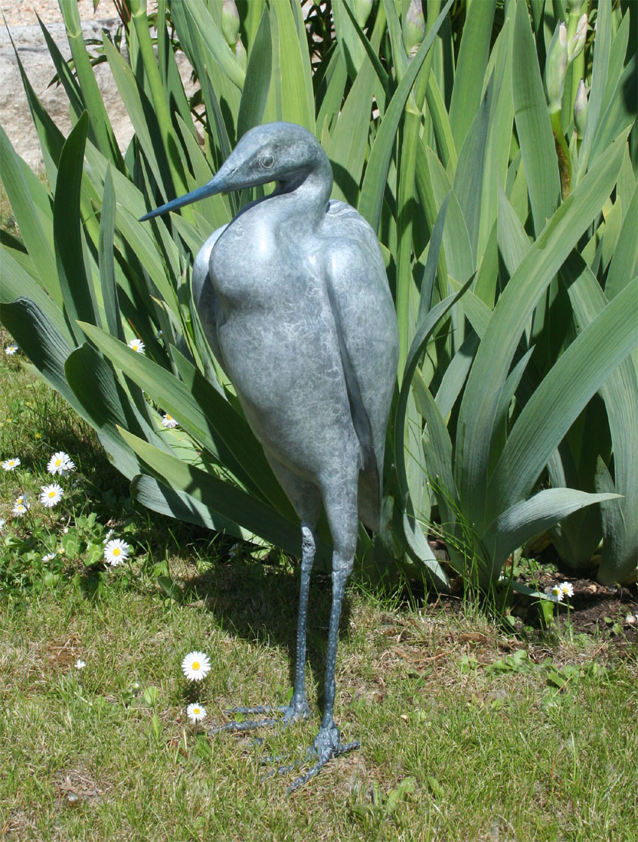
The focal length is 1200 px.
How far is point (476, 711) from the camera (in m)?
1.090
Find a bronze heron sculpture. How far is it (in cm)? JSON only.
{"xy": [304, 360], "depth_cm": 92.1}
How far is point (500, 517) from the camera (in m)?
1.119
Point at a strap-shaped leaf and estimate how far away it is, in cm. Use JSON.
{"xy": [514, 324], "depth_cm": 105.8}
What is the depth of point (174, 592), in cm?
124.1
